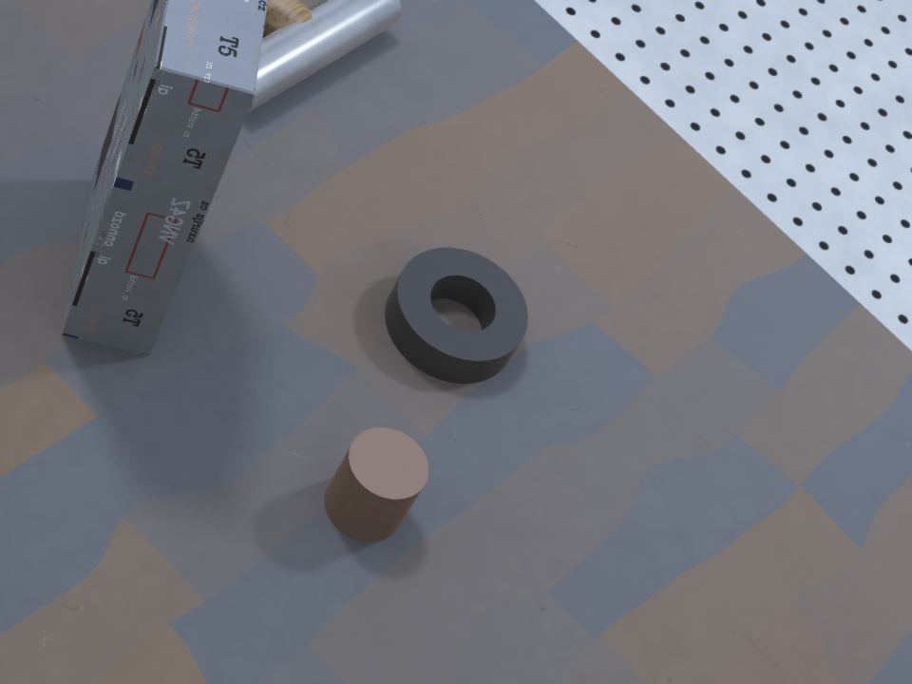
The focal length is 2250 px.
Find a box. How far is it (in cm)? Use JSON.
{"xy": [161, 165], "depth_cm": 88.8}
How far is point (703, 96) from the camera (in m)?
2.205
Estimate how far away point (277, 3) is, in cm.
110.4
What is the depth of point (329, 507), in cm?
96.9
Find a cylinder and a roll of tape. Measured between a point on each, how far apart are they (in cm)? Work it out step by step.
Cylinder: pixel (375, 484), depth ≈ 94.4 cm
Roll of tape: pixel (440, 338), depth ≈ 102.4 cm
Gap across the image ≈ 6.7 cm
Depth gap = 102.4 − 94.4 = 8.0 cm
Straight-line distance = √(gap across the image² + depth gap²) = √(6.7² + 8.0²) = 10.4 cm
